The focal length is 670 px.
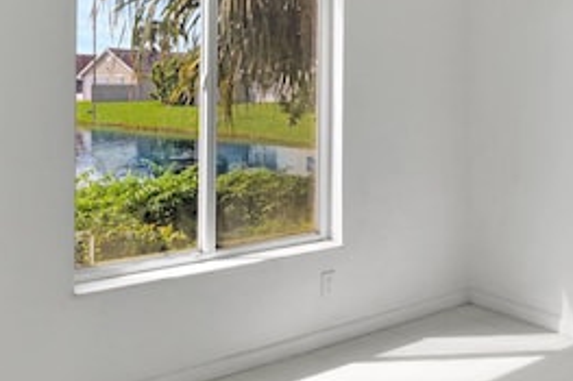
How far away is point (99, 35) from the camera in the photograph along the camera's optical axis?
2810 mm

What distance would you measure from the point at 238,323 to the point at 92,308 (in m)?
0.64

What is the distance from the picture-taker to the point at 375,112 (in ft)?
11.2

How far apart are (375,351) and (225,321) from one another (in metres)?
0.75

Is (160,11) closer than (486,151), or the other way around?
(160,11)

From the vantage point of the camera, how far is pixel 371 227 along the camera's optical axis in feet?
11.4

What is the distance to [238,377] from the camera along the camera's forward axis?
3124 millimetres

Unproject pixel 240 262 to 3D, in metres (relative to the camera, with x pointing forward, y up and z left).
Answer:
(3.15, -0.31, 0.18)

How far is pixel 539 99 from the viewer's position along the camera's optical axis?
3317 mm

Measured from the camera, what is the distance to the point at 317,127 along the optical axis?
3.45 meters

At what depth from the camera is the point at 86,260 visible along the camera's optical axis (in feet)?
9.62

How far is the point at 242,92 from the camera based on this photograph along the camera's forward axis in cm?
319

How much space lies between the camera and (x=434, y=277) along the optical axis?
378 centimetres

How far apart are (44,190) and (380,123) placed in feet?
5.24

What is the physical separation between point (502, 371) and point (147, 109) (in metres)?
1.94

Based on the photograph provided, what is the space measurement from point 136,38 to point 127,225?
2.59 ft

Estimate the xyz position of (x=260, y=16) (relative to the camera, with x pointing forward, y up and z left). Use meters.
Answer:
(3.18, 0.84, 0.12)

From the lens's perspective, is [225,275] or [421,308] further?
[421,308]

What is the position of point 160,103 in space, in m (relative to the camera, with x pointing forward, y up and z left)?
(3.01, 0.39, 0.53)

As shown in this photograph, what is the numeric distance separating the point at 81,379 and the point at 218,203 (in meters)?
0.88
